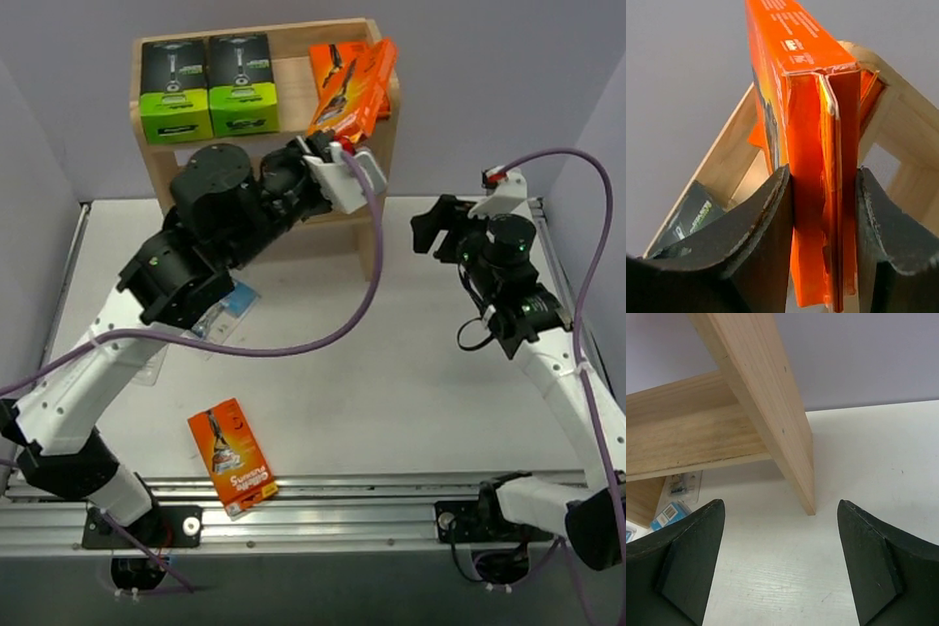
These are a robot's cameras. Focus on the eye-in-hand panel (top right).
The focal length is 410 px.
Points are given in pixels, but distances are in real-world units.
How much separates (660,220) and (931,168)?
0.391 metres

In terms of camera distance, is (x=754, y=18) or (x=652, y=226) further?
(x=652, y=226)

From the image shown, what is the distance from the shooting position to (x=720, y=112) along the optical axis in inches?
23.38

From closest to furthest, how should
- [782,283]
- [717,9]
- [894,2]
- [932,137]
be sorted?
[782,283] < [932,137] < [717,9] < [894,2]

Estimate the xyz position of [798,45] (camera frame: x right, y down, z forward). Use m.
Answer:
(0.006, -0.039, 0.142)

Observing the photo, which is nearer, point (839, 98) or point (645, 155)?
point (839, 98)

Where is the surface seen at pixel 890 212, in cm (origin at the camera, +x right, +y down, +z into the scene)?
(2.6, 1.3, 9.7)

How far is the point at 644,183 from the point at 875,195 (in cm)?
52.8

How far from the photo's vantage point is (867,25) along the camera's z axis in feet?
2.040

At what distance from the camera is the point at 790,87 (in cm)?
12.0

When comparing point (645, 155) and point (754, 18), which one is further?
point (645, 155)

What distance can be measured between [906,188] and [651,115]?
0.370m

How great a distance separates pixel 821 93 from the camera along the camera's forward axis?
11.7 cm

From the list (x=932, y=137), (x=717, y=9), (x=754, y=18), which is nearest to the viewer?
(x=754, y=18)

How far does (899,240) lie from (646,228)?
0.575m

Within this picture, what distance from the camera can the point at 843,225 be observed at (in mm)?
136

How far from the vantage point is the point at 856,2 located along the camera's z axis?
0.605m

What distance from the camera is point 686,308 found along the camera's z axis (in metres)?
0.053

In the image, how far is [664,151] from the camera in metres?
0.586

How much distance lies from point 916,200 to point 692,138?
327mm

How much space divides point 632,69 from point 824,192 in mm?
467

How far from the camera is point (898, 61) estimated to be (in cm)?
65.6

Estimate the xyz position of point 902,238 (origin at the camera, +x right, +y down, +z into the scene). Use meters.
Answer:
(0.024, 0.017, 0.082)
